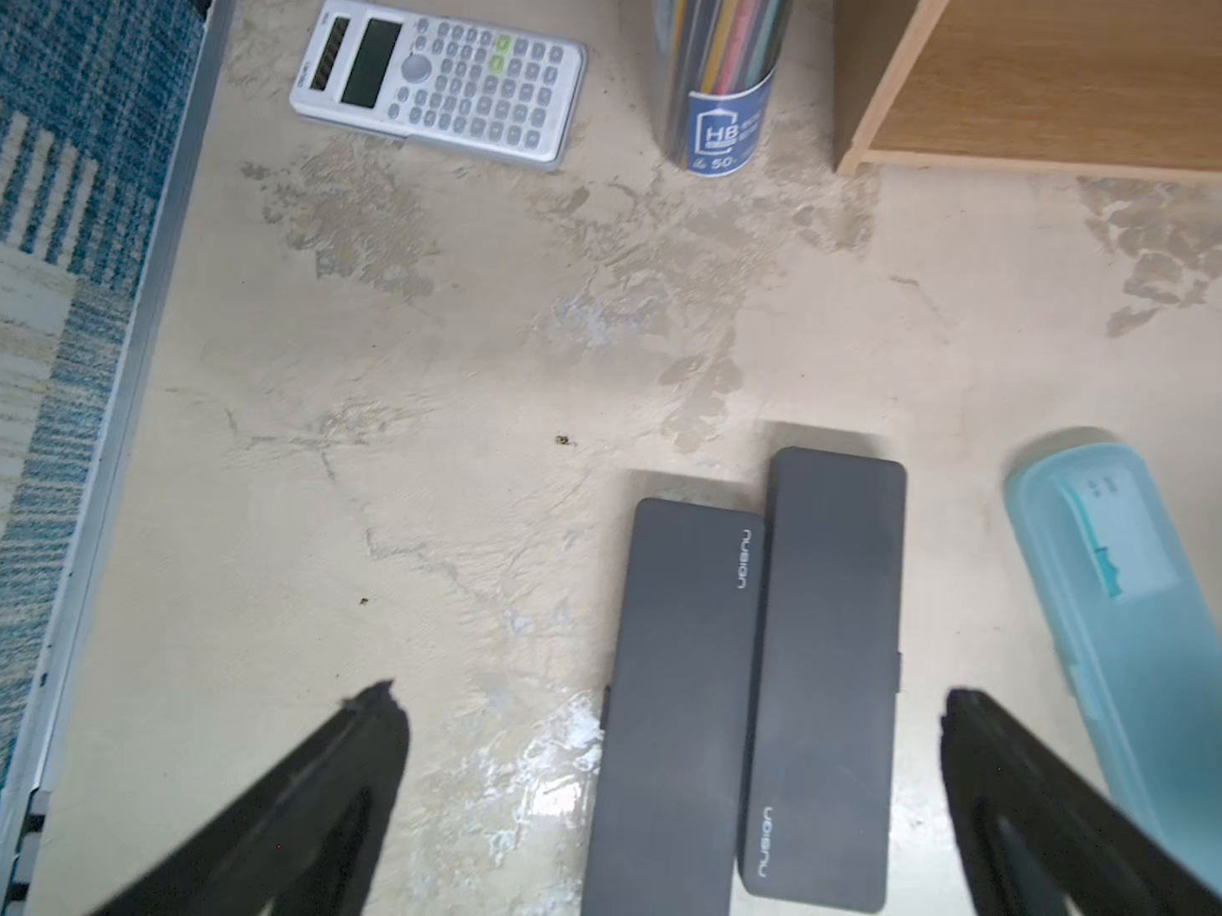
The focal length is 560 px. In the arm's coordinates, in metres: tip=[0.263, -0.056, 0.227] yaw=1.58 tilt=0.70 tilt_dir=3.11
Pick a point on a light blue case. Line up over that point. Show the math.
Light blue case: pixel (1194, 784)
Where the gripper would land: (667, 599)
Gap right in the picture ≈ 0.261 m
Gap up in the picture ≈ -0.083 m
Picture right, in the arm's axes = (cos(yaw), sin(yaw)) = (cos(1.58), sin(1.58)) = (-0.009, 1.000)
Picture up, in the arm's axes = (-sin(yaw), cos(yaw)) = (-1.000, -0.009)
Move = gap right × picture right + gap up × picture up = 0.261 × (-0.009, 1.000) + (-0.083) × (-1.000, -0.009) = (0.081, 0.262) m
Goal = tip + move = (0.263, -0.056) + (0.081, 0.262) = (0.344, 0.206) m
Distance to move = √(0.081² + 0.262²) = 0.274 m
Already lined up (within 0.02 m)? 0.274 ≥ 0.02, so no
